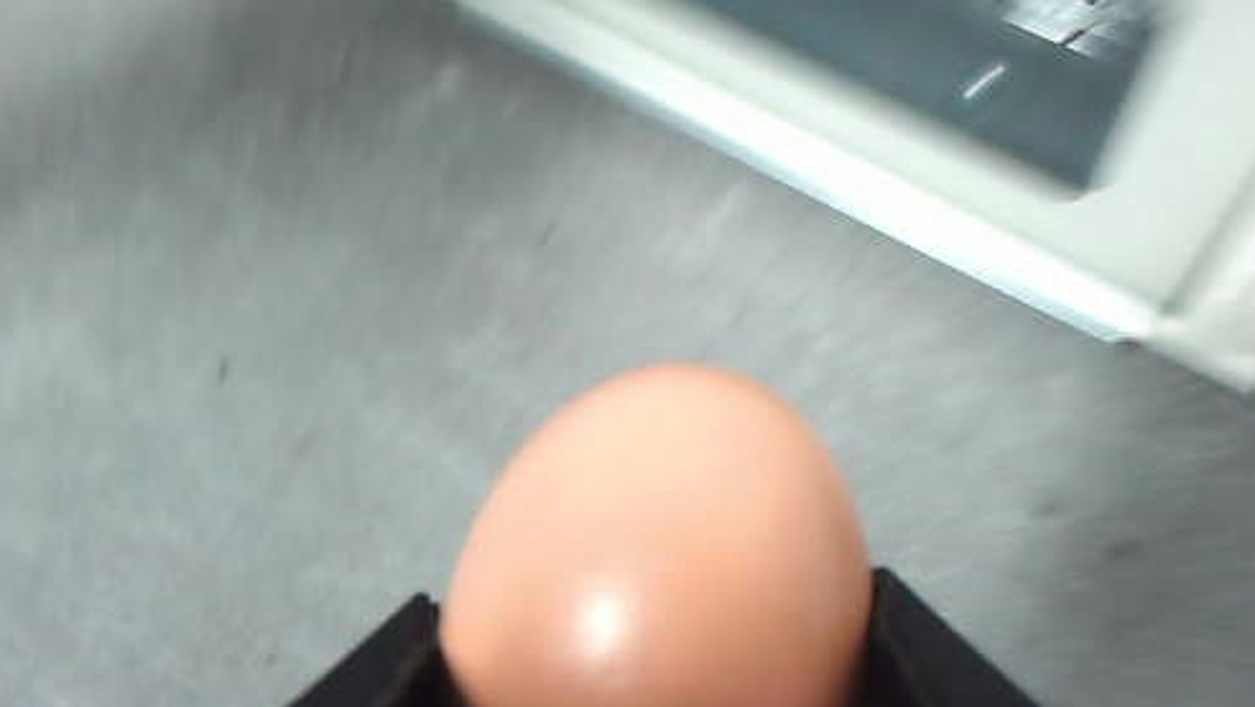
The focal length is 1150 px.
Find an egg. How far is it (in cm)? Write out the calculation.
Position in the image: (656, 608)
Endpoints: (445, 659), (860, 659)
Apparent size = 860 - 445 = 415 px
Real size ≈ 3.8 cm
Depth = focal length * real size / apparent size = 1150 * 3.8 / 415 = 10.5 cm
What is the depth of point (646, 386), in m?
0.115
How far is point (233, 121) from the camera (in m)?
0.454
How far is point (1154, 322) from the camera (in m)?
0.337
